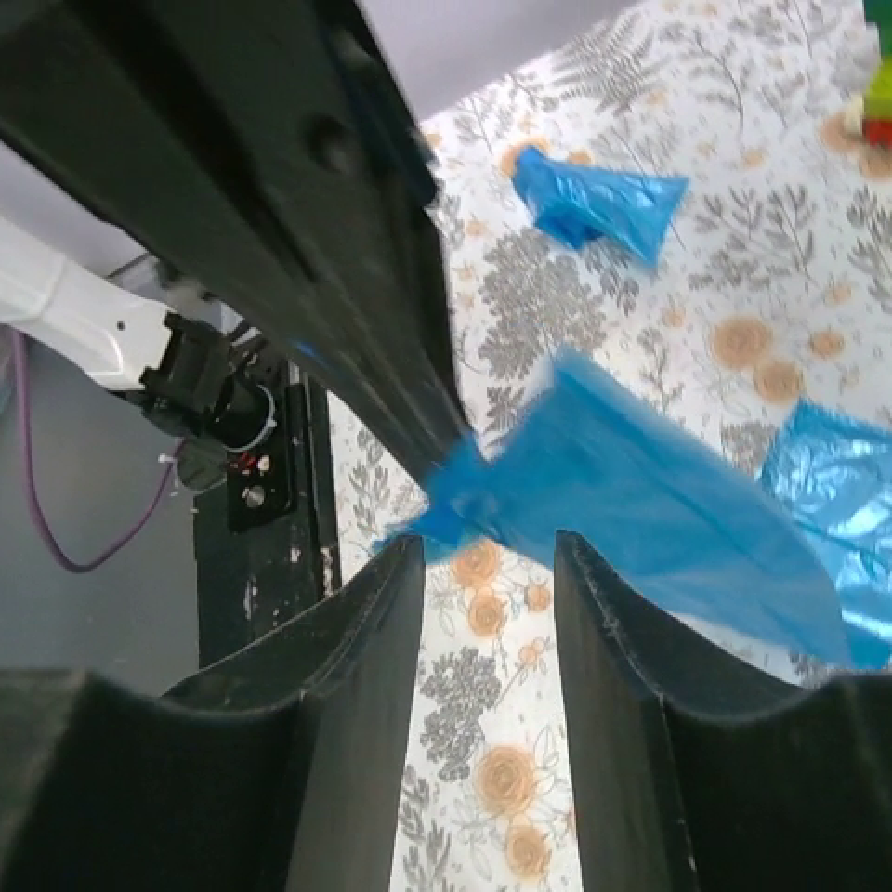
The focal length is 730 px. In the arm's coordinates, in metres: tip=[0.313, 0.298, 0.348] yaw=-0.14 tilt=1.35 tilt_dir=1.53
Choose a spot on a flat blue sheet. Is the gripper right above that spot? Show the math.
Flat blue sheet: at (876, 502)
Spot straight below the gripper: (719, 719)
Error right in the image ≈ 0.104 m
Error up in the image ≈ 0.113 m
Image right, in the arm's axes = (cos(yaw), sin(yaw)) = (cos(-0.14), sin(-0.14)) = (0.990, -0.140)
Image up, in the arm's axes = (-sin(yaw), cos(yaw)) = (0.140, 0.990)
Move = error right · image right + error up · image up = 0.104 · (0.990, -0.140) + 0.113 · (0.140, 0.990) = (0.119, 0.097) m
Target = tip + move = (0.313, 0.298) + (0.119, 0.097) = (0.432, 0.395) m
Length of the move = √(0.119² + 0.097²) = 0.154 m
Lined up (within 0.02 m)? 0.154 ≥ 0.02, so no
